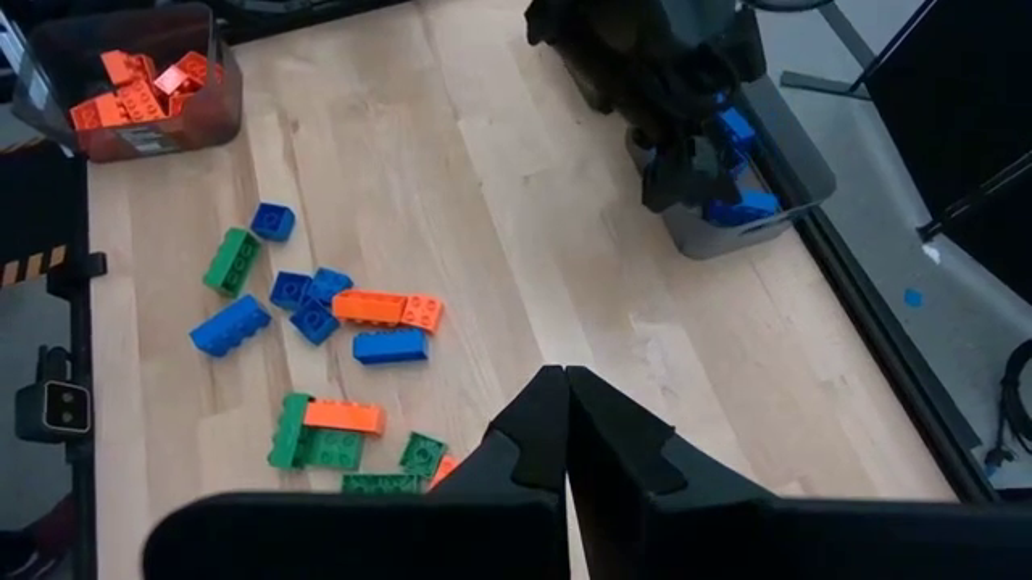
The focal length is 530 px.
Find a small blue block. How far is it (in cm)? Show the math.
Position in the image: (274, 216)
Endpoints: (254, 217), (292, 227)
Apparent size = sqrt((292 - 254)**2 + (227 - 217)**2) = 39 px
Real size ~ 4.1 cm
Depth = focal length * real size / apparent size = 530 * 4.1 / 39 = 55.7 cm
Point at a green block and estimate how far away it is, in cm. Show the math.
Position in the image: (237, 250)
Endpoints: (218, 293), (248, 232)
Apparent size = sqrt((248 - 218)**2 + (293 - 232)**2) = 68 px
Real size ~ 6.8 cm
Depth = focal length * real size / apparent size = 530 * 6.8 / 68 = 53.0 cm
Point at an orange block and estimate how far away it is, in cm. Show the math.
Position in the image: (363, 306)
Endpoints: (332, 302), (402, 311)
Apparent size = sqrt((402 - 332)**2 + (311 - 302)**2) = 71 px
Real size ~ 6.9 cm
Depth = focal length * real size / apparent size = 530 * 6.9 / 71 = 51.5 cm
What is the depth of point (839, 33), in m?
1.772
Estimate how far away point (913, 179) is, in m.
1.496
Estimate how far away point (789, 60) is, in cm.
171.7
